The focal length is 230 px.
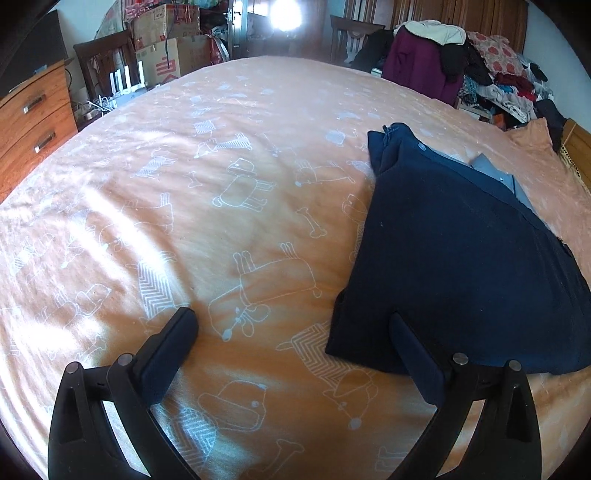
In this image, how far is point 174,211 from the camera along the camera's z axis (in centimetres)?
13.8

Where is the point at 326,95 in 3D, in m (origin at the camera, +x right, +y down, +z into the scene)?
(0.063, -0.307, 0.386)

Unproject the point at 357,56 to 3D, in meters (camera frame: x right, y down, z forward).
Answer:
(0.417, -1.280, 1.085)

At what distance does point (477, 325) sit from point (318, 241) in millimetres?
115

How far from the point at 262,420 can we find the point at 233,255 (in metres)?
0.086

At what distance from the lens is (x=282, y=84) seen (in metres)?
0.412

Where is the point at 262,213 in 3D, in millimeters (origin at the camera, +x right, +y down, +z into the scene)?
(-22, -22, 146)

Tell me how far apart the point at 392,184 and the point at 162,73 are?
4.720 feet

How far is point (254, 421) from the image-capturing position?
0.073m

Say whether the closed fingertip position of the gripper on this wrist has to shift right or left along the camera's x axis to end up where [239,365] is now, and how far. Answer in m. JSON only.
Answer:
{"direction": "left", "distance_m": 0.024}

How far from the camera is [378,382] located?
0.088 metres

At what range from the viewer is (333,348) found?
0.096 metres

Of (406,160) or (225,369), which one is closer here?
(225,369)

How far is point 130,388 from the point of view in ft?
0.150

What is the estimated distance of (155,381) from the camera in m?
0.060

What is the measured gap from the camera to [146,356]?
0.063 metres

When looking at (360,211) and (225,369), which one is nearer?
(225,369)

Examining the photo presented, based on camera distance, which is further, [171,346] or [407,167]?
[407,167]

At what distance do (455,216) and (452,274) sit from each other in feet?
0.184

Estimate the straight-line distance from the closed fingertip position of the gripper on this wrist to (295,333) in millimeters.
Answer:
31

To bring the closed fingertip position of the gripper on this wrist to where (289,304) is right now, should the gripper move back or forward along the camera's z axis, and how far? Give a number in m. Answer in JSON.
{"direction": "back", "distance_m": 0.022}

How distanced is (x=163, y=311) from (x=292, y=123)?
0.845 feet

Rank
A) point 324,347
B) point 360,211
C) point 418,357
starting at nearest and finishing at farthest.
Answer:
point 418,357 < point 324,347 < point 360,211

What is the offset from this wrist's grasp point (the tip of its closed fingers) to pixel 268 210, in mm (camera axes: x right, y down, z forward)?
(-17, -59, 19)

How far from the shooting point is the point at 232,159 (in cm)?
18.6

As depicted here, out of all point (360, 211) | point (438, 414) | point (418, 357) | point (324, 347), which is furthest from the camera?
point (360, 211)

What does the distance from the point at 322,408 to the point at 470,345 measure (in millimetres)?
91
